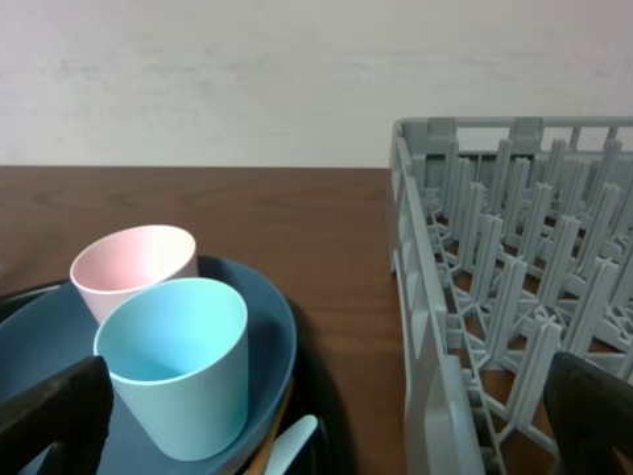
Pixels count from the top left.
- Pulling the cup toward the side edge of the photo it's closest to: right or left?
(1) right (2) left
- (2) left
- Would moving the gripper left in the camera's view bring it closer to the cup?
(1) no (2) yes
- (2) yes
